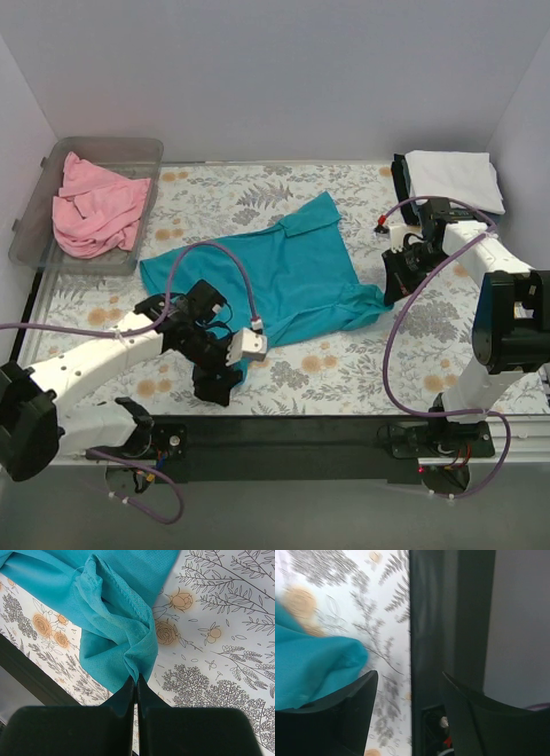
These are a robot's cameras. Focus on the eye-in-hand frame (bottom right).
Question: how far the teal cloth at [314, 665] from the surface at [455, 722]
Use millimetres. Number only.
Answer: 134

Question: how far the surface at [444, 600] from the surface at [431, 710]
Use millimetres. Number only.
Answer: 158

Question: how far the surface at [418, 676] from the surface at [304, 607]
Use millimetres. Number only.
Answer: 153

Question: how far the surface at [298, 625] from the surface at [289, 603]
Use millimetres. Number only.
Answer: 22

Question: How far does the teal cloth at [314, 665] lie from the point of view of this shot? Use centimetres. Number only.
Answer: 15.8

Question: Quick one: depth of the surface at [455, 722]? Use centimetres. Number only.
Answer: 9.9

